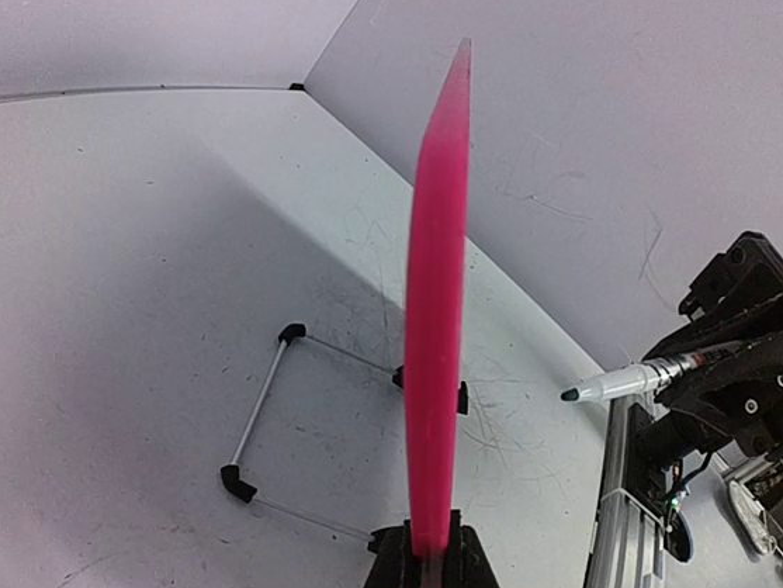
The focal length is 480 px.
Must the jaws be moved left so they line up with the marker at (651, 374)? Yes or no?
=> no
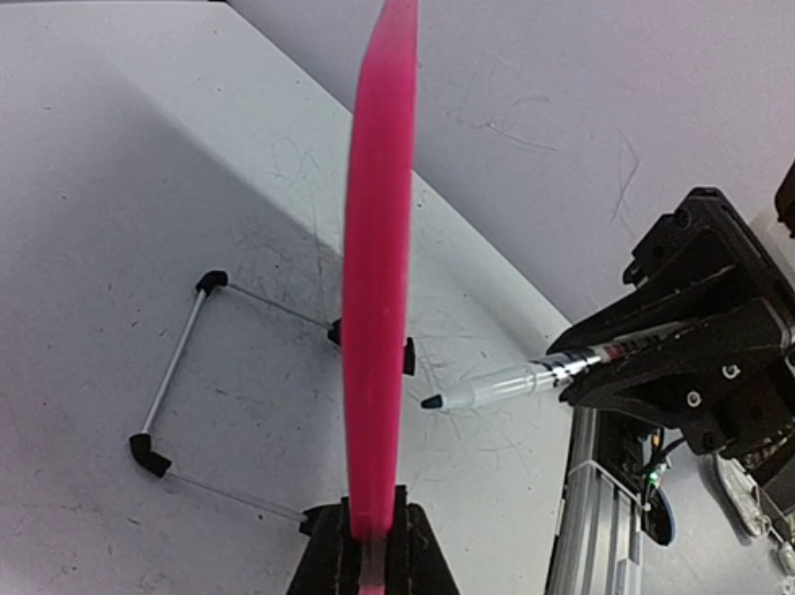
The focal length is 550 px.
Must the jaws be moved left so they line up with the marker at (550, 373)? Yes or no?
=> no
